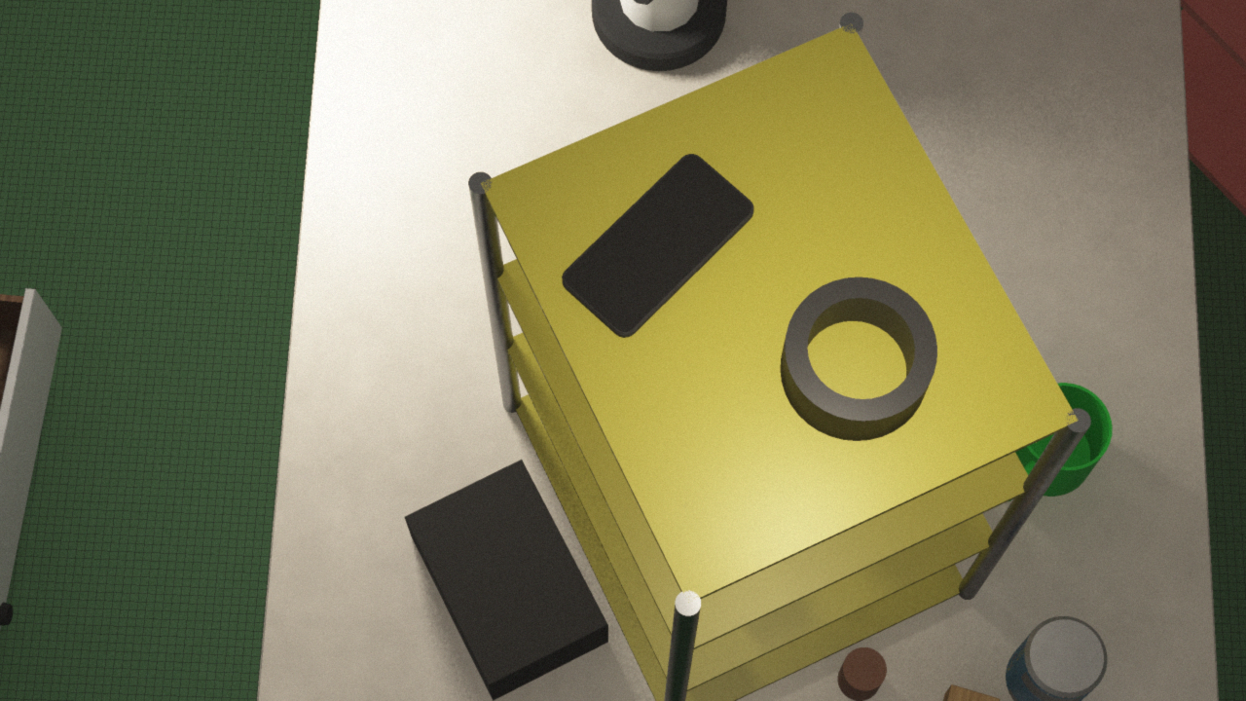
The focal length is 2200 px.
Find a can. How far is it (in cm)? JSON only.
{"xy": [1057, 662], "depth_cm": 196.0}
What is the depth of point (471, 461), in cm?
213.6
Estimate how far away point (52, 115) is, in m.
3.051
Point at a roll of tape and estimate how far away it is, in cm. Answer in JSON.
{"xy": [878, 313], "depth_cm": 158.7}
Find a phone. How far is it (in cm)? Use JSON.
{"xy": [657, 245], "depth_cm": 162.5}
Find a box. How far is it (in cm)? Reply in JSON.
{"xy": [507, 579], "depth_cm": 201.9}
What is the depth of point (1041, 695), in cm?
197.6
